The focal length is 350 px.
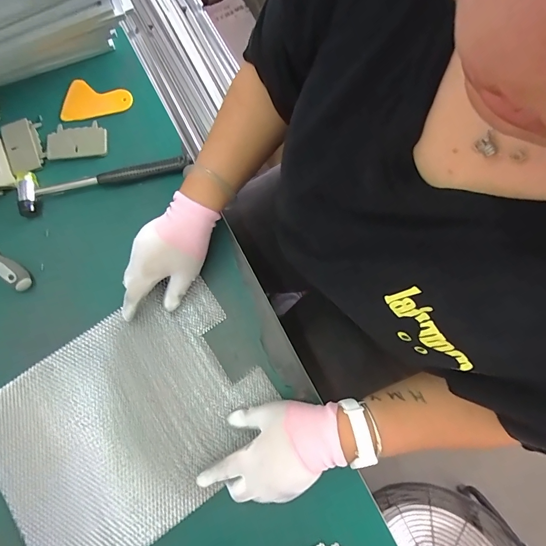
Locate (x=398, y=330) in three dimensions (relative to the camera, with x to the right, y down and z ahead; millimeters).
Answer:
(103, 46, 296)

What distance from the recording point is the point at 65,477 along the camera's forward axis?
419 mm

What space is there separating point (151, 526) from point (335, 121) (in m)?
0.46

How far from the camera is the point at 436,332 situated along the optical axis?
0.27 m

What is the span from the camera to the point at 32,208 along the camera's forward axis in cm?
46.5

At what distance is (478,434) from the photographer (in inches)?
14.82

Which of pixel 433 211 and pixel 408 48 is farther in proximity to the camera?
pixel 433 211

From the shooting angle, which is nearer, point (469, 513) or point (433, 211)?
point (433, 211)

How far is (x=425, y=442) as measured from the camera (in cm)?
38.1

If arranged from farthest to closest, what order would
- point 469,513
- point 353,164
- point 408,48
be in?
point 469,513 > point 353,164 > point 408,48

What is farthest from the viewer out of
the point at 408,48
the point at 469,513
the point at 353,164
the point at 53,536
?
the point at 469,513

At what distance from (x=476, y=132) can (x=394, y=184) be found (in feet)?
0.19

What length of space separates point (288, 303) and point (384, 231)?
2.336 feet

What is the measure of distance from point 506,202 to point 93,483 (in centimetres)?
50.0

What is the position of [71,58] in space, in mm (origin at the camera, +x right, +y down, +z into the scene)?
(-311, -332, 522)

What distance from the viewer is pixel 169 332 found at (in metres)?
0.46

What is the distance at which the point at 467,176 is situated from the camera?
0.757 feet

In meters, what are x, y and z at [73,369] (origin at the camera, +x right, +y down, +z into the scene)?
(-0.252, 0.121, 0.440)

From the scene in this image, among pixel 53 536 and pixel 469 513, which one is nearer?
pixel 53 536

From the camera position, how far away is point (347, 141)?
0.889 ft

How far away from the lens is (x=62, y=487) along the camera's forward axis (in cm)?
41.7

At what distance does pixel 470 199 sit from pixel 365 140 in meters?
0.08

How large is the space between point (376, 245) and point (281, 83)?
19.6 cm
